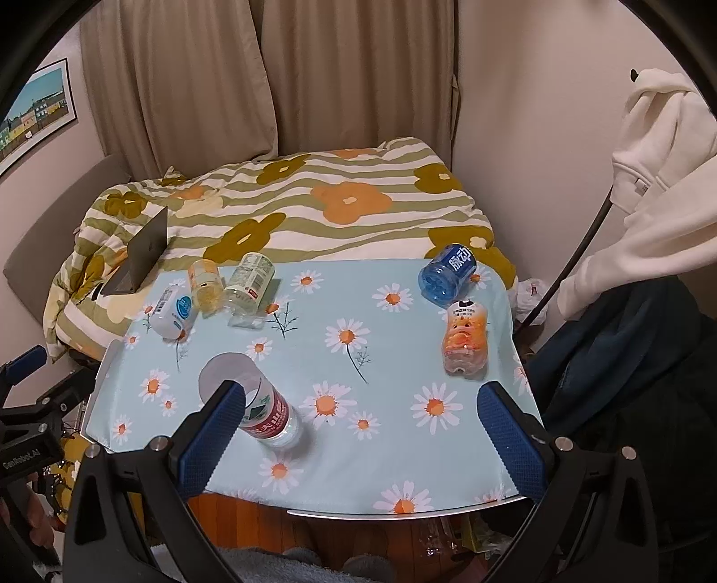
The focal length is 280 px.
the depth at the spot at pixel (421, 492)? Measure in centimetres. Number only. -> 24.7
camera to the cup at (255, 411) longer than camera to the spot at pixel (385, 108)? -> Nope.
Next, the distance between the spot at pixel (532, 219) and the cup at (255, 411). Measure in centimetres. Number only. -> 93.4
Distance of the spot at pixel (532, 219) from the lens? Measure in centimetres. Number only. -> 75.3
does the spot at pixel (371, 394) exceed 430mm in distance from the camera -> Nope.
